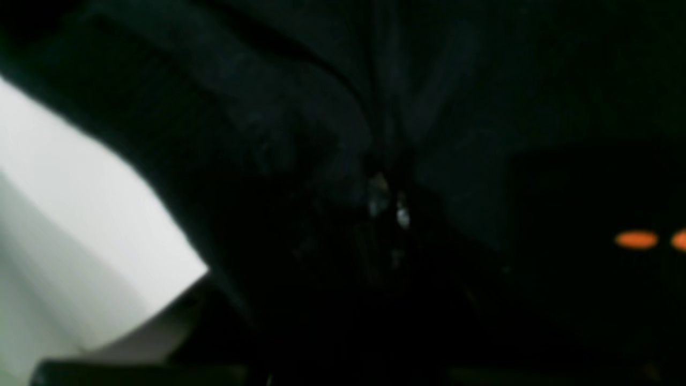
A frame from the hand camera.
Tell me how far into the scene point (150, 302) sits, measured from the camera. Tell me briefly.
In camera coordinates, point (150, 302) has a depth of 19.2 centimetres.
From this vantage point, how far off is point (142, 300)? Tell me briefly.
The photo places point (142, 300) at a depth of 19.7 centimetres.
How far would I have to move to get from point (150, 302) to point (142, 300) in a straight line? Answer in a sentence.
The direct distance between point (150, 302) and point (142, 300) works out to 1.0 centimetres.
